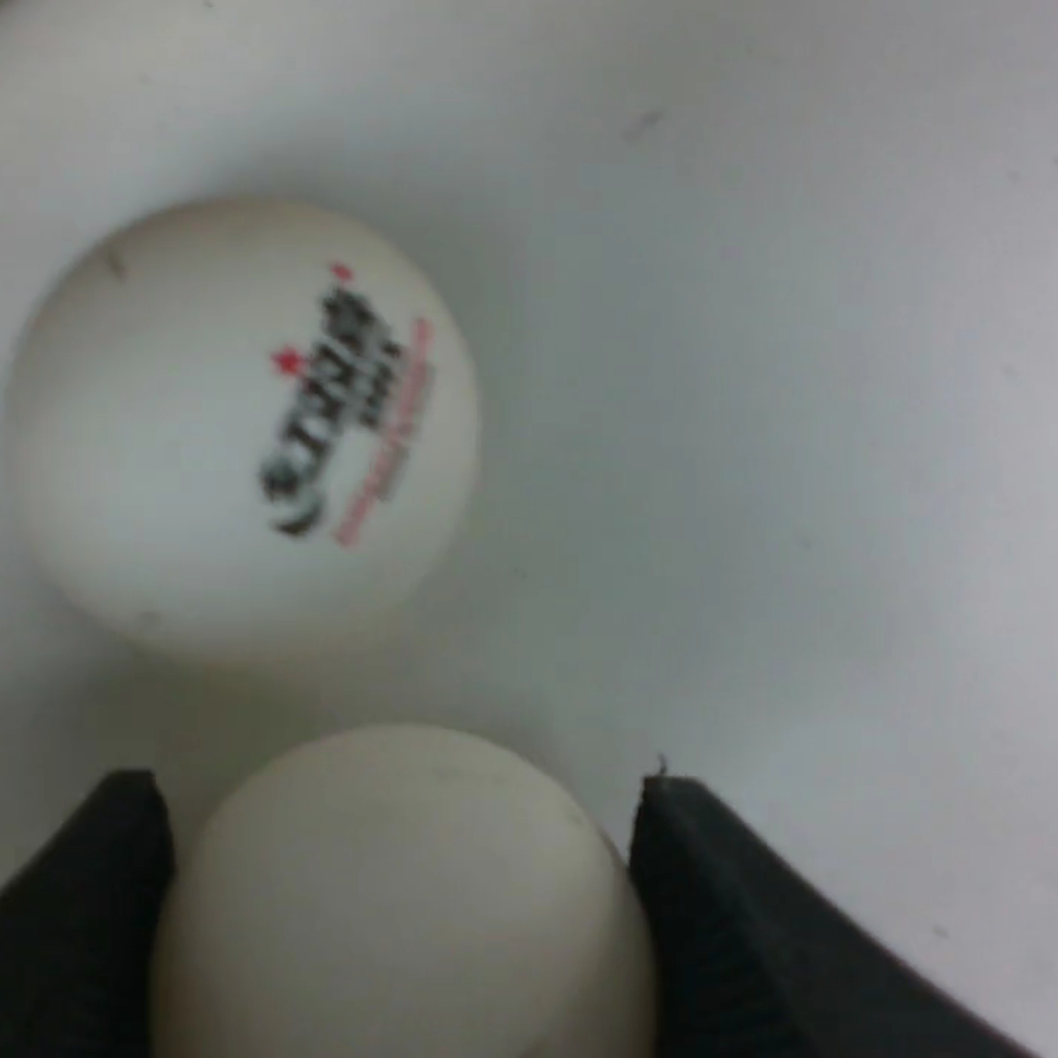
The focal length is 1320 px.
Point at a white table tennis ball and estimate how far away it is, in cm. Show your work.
Pixel: (246, 394)
Edge pixels: (11, 469), (475, 392)
Size in pixels = √((475 − 11)² + (469 − 392)²) = 470 px
Physical size ≈ 3.7 cm
Distance from the camera = focal length × physical size / size in pixels = 1320 × 3.7 / 470 = 10.4 cm
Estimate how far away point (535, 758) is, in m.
0.13
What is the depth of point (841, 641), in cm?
13.5
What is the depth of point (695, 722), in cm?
13.3
